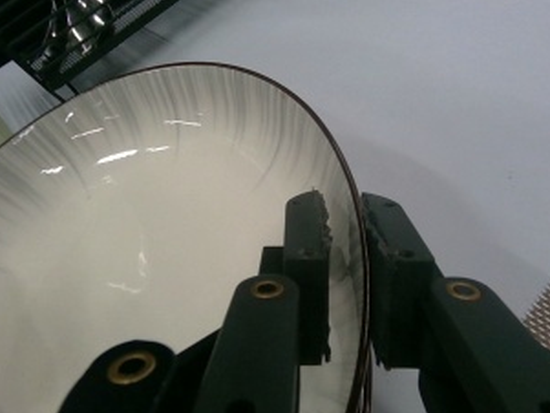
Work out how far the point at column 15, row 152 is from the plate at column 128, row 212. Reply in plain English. I get 5.7 centimeters.
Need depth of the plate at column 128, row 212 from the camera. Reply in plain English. Looks like 20.0 centimeters.
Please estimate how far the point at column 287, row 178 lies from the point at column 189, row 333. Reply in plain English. I get 7.2 centimeters.
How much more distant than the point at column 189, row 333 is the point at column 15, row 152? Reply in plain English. Close to 4.1 centimeters.
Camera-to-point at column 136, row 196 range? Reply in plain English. Approximately 20.2 centimeters.
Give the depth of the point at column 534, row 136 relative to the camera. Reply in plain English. Approximately 15.4 centimeters.
